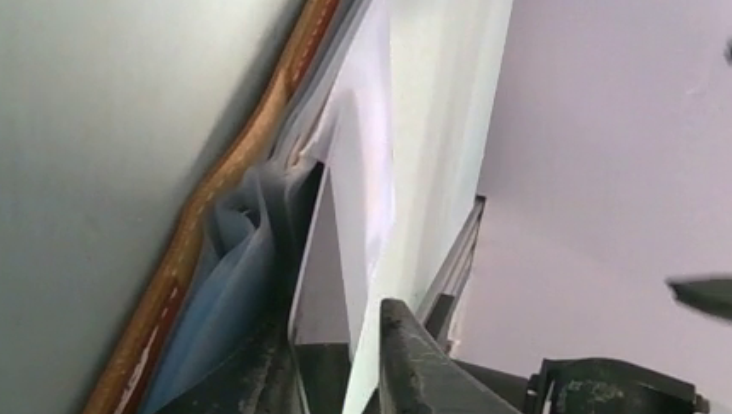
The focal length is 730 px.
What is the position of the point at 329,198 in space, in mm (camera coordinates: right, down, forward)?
(-7, -2, 145)

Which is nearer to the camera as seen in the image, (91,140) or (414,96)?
(91,140)

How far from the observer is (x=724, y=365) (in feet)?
2.275

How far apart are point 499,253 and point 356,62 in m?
0.598

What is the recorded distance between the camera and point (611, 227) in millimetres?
692

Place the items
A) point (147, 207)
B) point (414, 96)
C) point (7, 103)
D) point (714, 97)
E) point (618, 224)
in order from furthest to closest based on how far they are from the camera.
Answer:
point (618, 224)
point (714, 97)
point (414, 96)
point (147, 207)
point (7, 103)

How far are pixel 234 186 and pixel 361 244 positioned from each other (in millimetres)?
62

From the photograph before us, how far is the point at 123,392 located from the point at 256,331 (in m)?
0.027

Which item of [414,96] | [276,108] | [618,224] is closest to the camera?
[276,108]

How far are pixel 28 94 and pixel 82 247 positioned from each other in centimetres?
2.2

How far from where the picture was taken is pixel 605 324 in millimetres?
719

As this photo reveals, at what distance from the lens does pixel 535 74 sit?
2.209 feet

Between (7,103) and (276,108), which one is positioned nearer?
(7,103)

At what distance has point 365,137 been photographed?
166mm

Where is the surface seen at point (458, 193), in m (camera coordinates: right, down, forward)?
(0.064, -0.009, 0.508)

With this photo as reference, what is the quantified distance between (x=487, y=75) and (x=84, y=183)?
0.460 metres

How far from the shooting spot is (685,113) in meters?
0.648

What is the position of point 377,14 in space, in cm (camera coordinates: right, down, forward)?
(0.2, -4.1, 15.7)

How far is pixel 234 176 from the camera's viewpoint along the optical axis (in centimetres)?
11.9

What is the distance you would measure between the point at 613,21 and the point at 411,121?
0.432 meters

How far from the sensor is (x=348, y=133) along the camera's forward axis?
153 millimetres

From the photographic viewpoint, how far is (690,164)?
2.157 ft

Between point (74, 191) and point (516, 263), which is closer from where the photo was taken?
point (74, 191)
